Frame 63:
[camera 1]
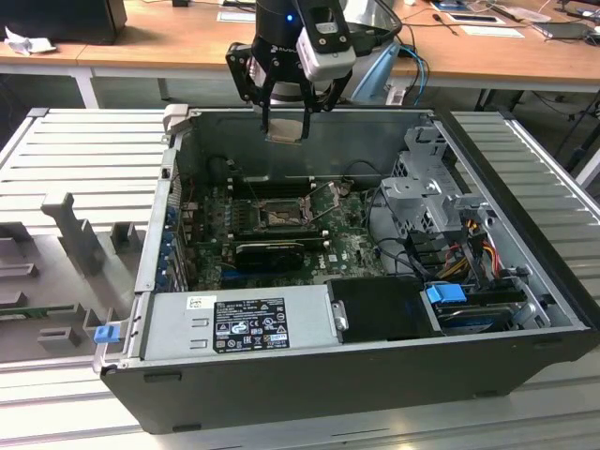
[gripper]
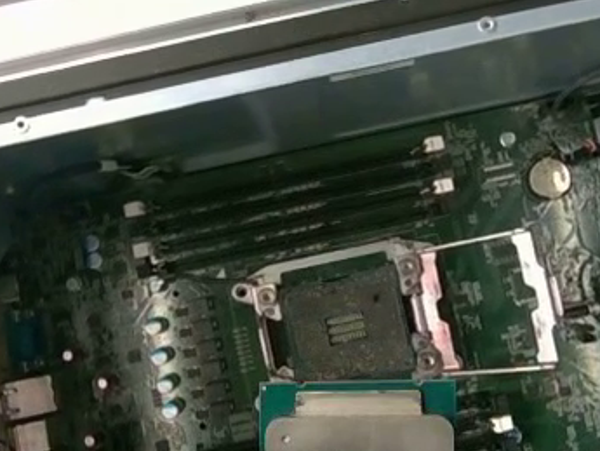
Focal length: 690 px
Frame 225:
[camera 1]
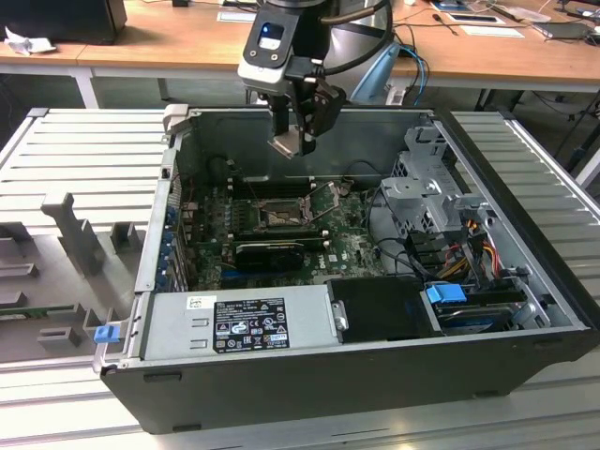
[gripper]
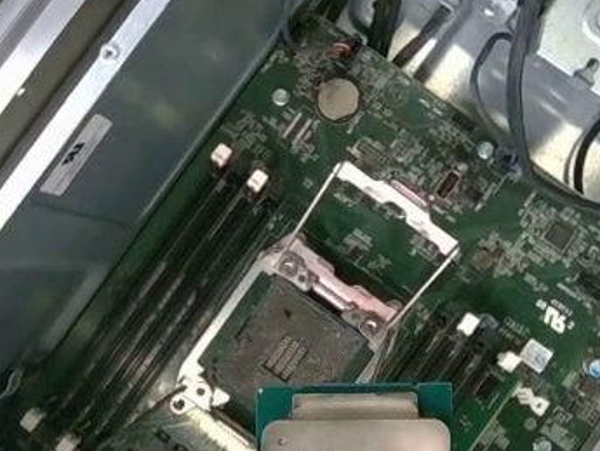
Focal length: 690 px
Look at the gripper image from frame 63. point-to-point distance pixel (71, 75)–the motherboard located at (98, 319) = 173 millimetres
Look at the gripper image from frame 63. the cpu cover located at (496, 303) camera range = 338 millimetres
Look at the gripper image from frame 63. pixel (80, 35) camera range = 378 millimetres
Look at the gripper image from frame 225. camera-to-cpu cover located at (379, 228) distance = 327 millimetres
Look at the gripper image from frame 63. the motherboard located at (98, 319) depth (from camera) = 346 millimetres
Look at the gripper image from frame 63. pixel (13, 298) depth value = 324 millimetres
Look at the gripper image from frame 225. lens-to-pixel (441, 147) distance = 328 millimetres
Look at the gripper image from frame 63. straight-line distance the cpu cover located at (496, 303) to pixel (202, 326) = 144 millimetres
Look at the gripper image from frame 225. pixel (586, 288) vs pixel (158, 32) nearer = pixel (158, 32)
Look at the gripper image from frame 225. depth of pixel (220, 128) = 333 millimetres
